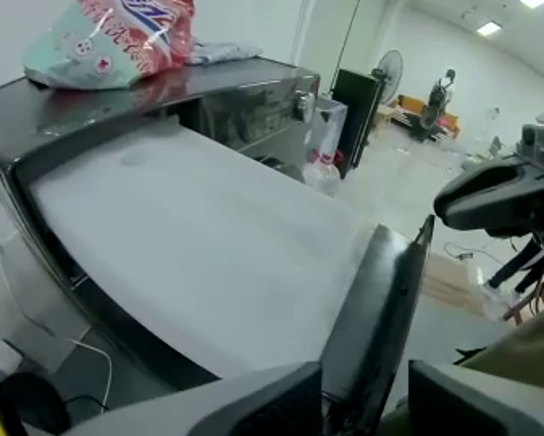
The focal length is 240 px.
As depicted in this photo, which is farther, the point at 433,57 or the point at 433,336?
the point at 433,57

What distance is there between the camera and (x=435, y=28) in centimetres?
328.7

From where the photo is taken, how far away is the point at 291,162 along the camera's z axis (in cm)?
58.4

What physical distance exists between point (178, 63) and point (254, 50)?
0.842 feet

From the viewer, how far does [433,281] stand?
1343 mm

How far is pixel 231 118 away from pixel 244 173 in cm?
14.1

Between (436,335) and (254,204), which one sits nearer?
(254,204)

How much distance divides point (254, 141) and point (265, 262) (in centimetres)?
29.4

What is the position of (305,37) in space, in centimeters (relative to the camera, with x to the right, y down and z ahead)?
(17.3, -146.0, 178.1)

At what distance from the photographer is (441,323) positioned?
2.959 ft

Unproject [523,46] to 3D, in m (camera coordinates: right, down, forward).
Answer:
(3.938, -3.310, 2.289)

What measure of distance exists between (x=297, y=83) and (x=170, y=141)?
0.307 metres

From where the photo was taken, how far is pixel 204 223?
192 mm

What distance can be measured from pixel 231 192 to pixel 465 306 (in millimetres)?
1700

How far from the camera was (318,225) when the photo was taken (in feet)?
0.634

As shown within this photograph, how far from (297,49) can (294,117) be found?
174.1cm

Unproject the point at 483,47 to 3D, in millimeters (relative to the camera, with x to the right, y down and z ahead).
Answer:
(3552, -3445, 2945)

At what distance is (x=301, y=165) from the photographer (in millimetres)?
655

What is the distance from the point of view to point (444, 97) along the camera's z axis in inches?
130.94

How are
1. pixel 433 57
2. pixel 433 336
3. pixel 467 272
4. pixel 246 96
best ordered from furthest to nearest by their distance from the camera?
pixel 433 57 → pixel 467 272 → pixel 433 336 → pixel 246 96

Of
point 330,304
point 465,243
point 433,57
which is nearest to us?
point 330,304

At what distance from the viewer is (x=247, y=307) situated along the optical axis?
0.484 feet

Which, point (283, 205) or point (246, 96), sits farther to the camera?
point (246, 96)
